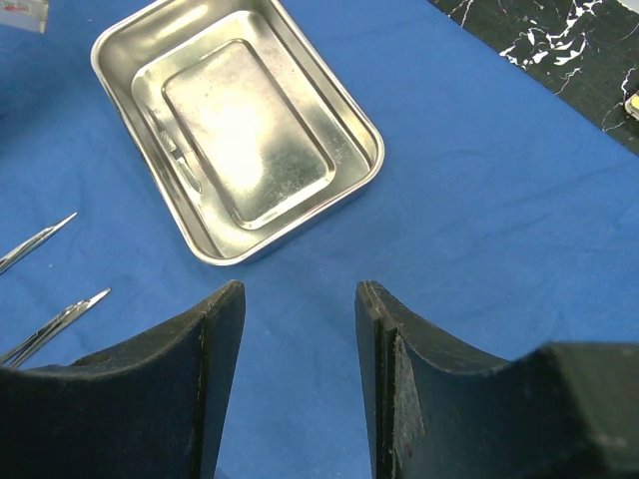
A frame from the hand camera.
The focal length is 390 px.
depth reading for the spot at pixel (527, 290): 28.6 centimetres
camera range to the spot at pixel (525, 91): 32.3 centimetres
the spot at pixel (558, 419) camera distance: 3.4 centimetres
